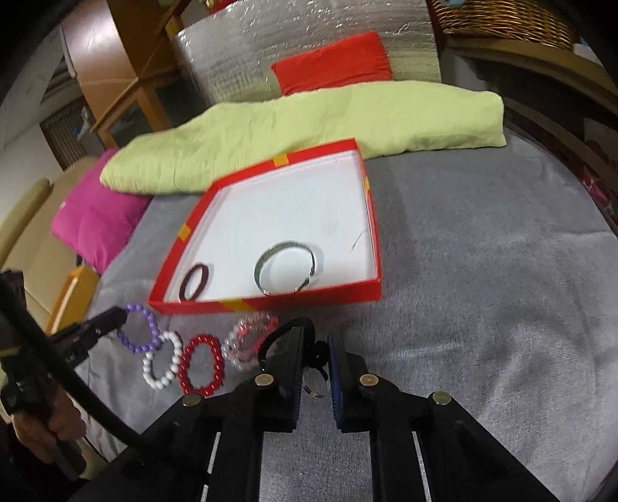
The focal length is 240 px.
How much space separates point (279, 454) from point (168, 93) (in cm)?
117.5

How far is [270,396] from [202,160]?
44.5 centimetres

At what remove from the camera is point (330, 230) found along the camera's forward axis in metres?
0.250

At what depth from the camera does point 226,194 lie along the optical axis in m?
0.393

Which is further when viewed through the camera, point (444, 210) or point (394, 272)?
point (444, 210)

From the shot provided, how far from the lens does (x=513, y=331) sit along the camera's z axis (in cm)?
13.2

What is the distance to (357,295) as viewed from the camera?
0.601ft

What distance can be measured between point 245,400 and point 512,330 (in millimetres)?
190

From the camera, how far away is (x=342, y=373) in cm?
8.3

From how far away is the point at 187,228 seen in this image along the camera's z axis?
0.325 meters

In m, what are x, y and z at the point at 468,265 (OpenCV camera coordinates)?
(0.140, -0.006, 0.182)

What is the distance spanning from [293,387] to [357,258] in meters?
0.157

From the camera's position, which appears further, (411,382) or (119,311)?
(119,311)

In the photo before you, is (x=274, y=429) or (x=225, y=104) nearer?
(x=274, y=429)

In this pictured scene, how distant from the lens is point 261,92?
753 millimetres

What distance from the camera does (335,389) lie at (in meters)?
0.078

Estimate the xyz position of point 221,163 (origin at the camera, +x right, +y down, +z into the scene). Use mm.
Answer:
(-168, -200, 380)

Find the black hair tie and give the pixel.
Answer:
(282, 332)
